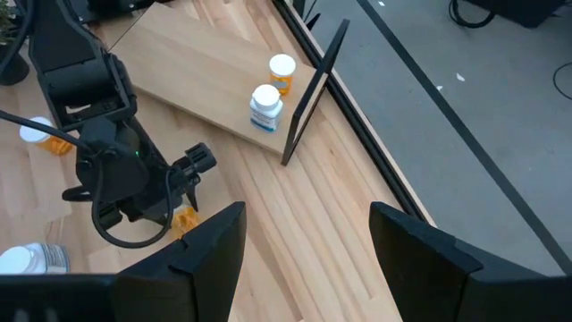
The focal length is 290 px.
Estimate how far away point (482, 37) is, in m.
1.916
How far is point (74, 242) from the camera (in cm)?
46.8
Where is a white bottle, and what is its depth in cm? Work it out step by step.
Position in the image: (266, 105)
Edges: (250, 102), (281, 111)
Size in the image = sqrt((281 - 250)**2 + (111 - 102)**2) = 32 px
Physical size ~ 5.1 cm
Depth = focal length * physical size / size in the image = 290 * 5.1 / 32 = 46.2 cm
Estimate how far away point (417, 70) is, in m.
1.775
